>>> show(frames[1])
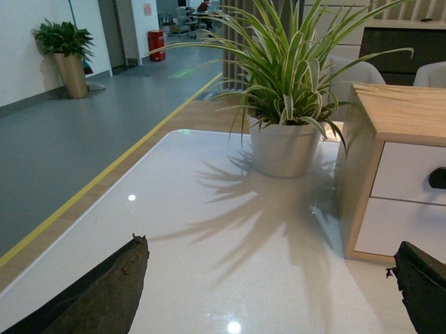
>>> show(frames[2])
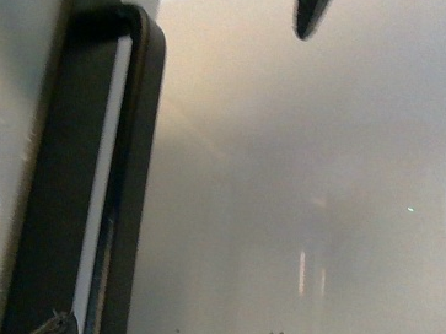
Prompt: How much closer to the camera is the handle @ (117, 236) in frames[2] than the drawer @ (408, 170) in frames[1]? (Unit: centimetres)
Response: 20.9

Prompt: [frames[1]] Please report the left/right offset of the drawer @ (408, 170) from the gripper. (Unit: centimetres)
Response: right: 19.5

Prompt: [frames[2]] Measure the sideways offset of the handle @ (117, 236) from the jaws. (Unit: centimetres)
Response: left: 4.6

